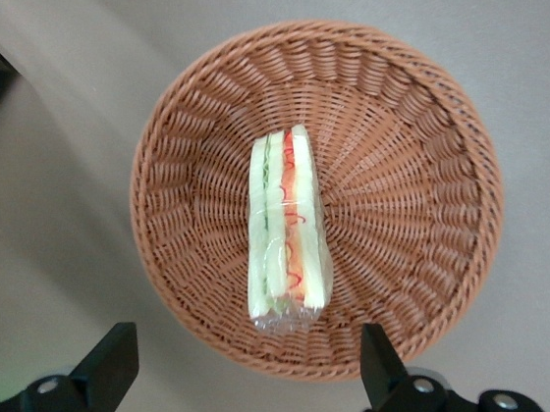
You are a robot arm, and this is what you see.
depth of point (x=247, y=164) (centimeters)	35.0
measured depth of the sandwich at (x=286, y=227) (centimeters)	27.0
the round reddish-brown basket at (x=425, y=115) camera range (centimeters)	29.2
